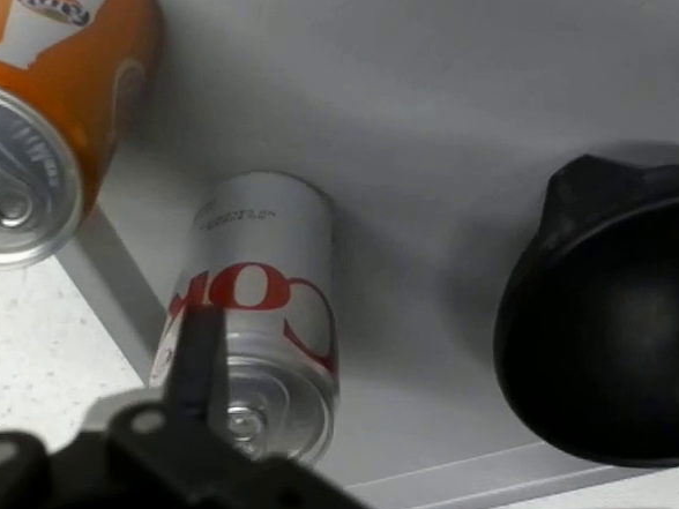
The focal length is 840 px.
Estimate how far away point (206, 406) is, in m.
0.120
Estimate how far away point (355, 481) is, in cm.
42.1
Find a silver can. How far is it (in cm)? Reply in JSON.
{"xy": [259, 255], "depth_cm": 26.9}
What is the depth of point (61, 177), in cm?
20.2
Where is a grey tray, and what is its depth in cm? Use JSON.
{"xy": [469, 7], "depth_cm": 27.9}
